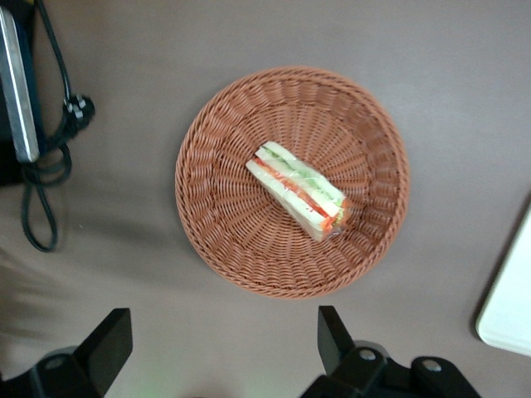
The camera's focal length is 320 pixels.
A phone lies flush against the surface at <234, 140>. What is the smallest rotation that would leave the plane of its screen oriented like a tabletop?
1 degree
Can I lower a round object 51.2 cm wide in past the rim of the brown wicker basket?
No
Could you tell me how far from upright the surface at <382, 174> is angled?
29 degrees
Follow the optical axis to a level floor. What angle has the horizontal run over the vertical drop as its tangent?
11 degrees
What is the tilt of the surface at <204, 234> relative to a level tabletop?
65 degrees
